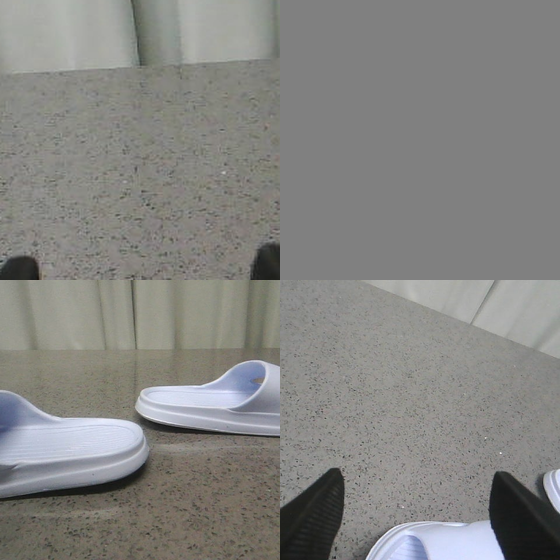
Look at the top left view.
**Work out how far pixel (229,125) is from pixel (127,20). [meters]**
0.167 m

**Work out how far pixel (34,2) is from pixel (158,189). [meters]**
0.268 m

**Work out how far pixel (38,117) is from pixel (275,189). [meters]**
0.225 m

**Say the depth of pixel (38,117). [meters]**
Around 0.580 m.

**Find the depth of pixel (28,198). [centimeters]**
Estimated at 47.5 cm.

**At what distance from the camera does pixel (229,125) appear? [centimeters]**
It's about 54.3 cm away.

